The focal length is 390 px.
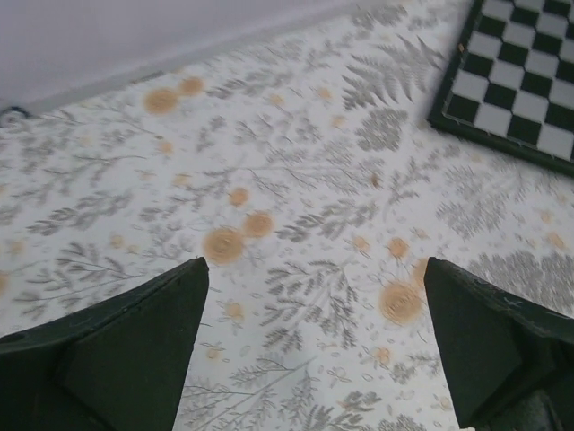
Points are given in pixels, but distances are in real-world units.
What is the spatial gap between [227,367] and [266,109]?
285mm

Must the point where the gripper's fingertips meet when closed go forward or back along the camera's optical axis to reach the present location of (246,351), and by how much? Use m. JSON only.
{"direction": "forward", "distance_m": 0.203}

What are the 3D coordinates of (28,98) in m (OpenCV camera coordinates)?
(-0.313, -0.142, 0.497)

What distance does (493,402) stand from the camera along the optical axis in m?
0.087

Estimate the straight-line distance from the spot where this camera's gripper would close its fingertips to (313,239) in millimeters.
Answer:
242

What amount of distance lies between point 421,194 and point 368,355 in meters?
0.176

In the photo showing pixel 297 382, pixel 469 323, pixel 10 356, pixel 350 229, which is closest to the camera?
pixel 10 356

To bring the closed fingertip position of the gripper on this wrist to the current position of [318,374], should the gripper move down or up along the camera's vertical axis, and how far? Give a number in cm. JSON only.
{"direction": "down", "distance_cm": 12.1}

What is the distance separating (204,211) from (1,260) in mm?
202

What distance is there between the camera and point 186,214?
16.17 inches

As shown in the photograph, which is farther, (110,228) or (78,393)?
(110,228)

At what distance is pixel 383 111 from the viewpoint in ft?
1.475

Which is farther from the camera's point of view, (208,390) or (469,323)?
(208,390)

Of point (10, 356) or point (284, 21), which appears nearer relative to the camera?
point (10, 356)

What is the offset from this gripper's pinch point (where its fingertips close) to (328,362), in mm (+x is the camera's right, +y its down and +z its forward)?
(26, 111, 194)

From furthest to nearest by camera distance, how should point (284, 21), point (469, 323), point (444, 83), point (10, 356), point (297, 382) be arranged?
point (284, 21) > point (444, 83) > point (297, 382) > point (469, 323) > point (10, 356)

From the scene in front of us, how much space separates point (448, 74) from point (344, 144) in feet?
0.502

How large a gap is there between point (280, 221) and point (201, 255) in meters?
0.085

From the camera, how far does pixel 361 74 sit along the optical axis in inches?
18.67

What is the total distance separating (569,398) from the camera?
6.0 centimetres

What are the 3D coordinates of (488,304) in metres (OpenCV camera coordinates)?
(0.050, 0.022, 0.091)

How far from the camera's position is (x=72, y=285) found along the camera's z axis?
388 mm

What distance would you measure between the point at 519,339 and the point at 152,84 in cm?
49.7

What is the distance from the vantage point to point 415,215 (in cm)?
39.3

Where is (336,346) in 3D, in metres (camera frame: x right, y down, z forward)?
(0.046, 0.119, 0.347)

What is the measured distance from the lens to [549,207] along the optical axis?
387mm

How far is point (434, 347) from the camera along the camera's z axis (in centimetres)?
34.0
